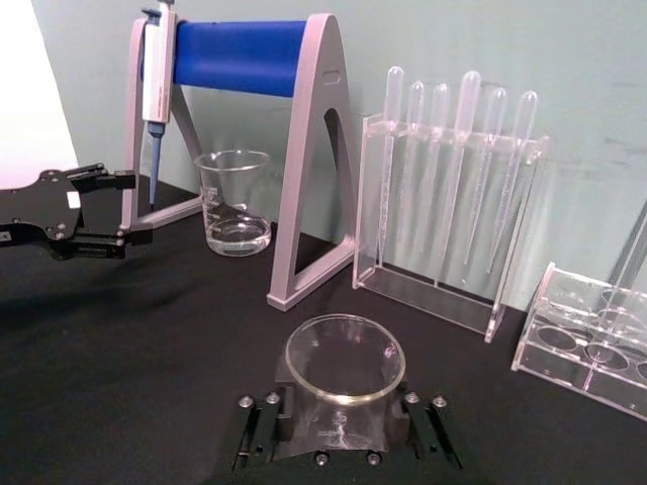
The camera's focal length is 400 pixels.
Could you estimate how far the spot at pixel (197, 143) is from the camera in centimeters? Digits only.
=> 59.8
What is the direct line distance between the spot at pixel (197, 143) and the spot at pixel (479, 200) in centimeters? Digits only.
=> 41.2
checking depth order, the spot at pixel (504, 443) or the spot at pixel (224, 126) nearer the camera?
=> spot at pixel (504, 443)
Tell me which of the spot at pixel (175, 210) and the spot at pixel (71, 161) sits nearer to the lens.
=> spot at pixel (175, 210)
